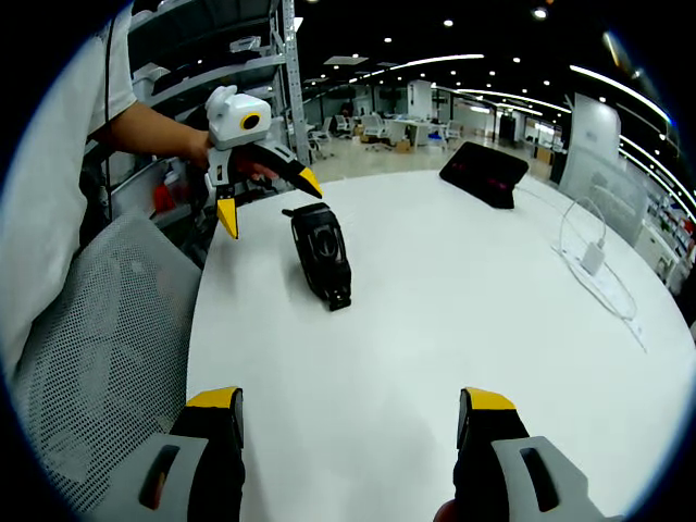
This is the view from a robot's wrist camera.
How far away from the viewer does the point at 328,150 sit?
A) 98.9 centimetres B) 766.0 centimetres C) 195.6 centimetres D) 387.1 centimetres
D
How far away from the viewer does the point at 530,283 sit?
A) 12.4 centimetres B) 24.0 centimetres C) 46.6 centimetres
B
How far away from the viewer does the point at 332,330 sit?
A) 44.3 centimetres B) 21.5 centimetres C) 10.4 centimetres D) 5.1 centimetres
B
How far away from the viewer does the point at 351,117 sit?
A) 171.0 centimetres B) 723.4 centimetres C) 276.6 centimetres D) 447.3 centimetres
D
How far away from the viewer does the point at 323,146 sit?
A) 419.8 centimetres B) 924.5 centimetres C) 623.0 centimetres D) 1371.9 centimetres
A
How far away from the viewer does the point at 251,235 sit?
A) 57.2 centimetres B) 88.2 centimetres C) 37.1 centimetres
C
